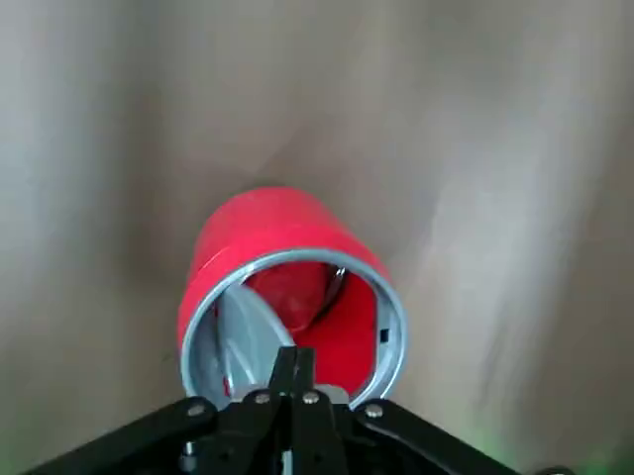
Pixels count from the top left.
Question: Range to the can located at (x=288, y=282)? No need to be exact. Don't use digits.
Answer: forty-three centimetres

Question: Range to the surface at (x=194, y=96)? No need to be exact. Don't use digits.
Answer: forty centimetres

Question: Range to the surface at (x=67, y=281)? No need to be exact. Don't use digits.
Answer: forty-three centimetres

